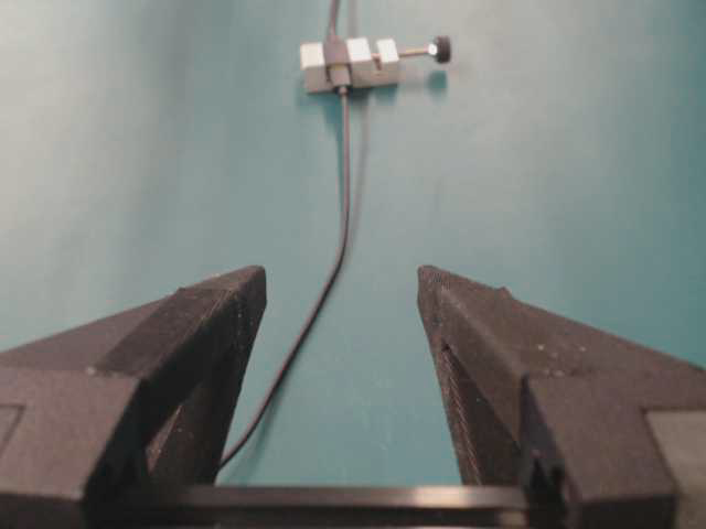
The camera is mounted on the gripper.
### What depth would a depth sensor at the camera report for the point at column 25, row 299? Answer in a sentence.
The picture puts the point at column 25, row 299 at a depth of 36.2 cm.

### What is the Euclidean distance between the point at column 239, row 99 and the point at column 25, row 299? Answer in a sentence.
The direct distance between the point at column 239, row 99 and the point at column 25, row 299 works out to 20.1 cm.

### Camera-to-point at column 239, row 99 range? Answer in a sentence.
Seen from the camera, the point at column 239, row 99 lies at a depth of 48.6 cm.

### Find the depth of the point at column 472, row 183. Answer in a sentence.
The point at column 472, row 183 appears at a camera distance of 43.6 cm.

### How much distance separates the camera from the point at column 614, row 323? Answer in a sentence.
From the lens, the point at column 614, row 323 is about 36.7 cm away.

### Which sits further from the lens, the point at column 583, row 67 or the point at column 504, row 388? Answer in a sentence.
Between the point at column 504, row 388 and the point at column 583, row 67, the greater distance from the camera belongs to the point at column 583, row 67.

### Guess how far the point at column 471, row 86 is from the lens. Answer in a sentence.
The picture puts the point at column 471, row 86 at a depth of 50.6 cm.

